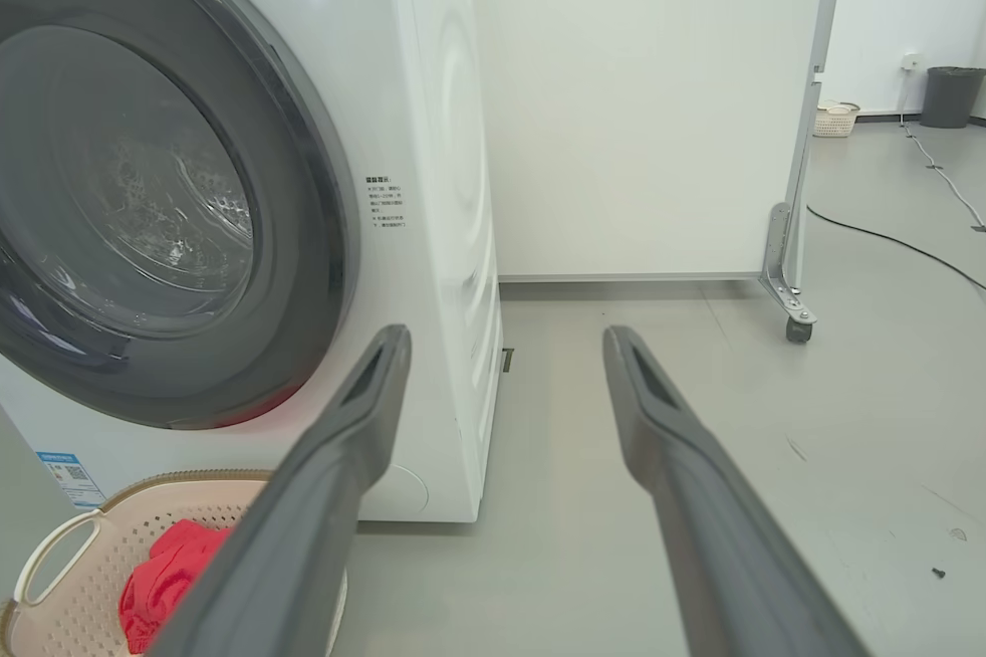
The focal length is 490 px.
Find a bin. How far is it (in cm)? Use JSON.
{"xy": [948, 94], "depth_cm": 231.0}
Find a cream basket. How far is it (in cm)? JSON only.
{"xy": [74, 577], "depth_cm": 48.3}
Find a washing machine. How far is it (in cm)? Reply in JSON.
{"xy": [446, 234], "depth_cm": 45.6}
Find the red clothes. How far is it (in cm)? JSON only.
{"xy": [165, 577], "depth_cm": 49.1}
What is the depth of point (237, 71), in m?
0.33
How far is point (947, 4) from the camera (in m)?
2.39
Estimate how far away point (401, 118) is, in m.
0.38
